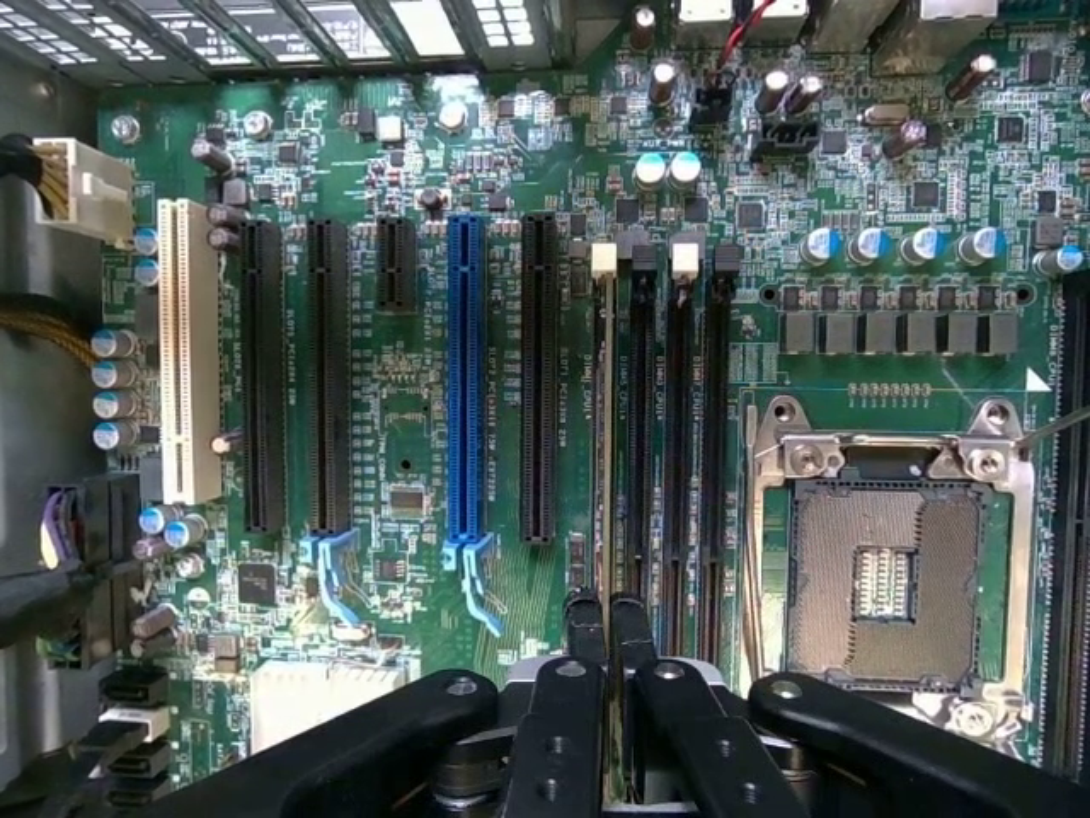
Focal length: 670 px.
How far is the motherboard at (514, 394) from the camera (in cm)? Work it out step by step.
True span ≈ 27.0 cm
Edge pixels: (102, 405), (1060, 380)
Span in the image = √((1060 − 102)² + (405 − 380)²) = 958 px
Depth = focal length × true span ÷ span in the image = 670 × 27.0 ÷ 958 = 18.9 cm
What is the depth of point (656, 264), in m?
0.184
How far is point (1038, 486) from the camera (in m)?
0.179
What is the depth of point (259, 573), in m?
0.203
